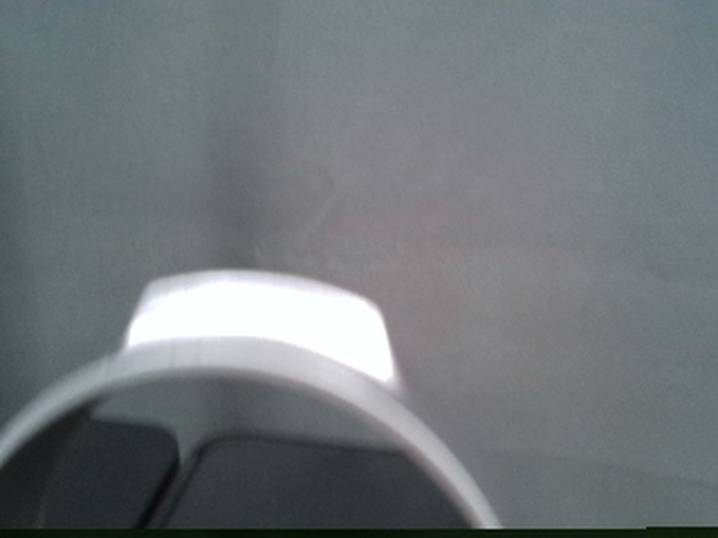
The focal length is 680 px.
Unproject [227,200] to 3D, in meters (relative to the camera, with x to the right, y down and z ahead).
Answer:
(-0.086, -0.041, 0.415)

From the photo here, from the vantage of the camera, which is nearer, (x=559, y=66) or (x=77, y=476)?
(x=77, y=476)

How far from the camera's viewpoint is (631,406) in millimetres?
440

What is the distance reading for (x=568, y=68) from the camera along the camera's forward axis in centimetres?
39.1

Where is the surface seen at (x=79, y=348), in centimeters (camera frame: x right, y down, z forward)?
(-18.8, 5.2, 44.9)

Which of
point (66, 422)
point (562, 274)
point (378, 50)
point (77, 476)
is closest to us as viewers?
point (77, 476)

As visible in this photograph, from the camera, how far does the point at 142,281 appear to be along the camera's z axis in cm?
43.5

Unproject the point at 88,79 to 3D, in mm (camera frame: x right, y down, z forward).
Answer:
(-164, -110, 402)

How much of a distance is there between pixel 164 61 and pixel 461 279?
0.709 ft

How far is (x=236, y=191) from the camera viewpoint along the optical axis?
1.352ft

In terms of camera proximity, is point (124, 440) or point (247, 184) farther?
point (247, 184)

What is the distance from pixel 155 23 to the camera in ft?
1.287

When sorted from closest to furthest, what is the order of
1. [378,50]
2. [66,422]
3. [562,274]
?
[66,422] < [378,50] < [562,274]

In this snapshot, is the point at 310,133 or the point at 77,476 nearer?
the point at 77,476

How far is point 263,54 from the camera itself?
388 millimetres

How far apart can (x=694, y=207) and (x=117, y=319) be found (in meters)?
0.360

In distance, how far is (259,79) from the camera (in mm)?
391

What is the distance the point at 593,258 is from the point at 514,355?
78 millimetres

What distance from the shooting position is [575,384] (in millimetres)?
442

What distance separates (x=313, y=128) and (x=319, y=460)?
7.67 inches

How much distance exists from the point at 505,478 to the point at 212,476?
0.256 meters

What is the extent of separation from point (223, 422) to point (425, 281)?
0.167 metres

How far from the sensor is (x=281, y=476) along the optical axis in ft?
0.891
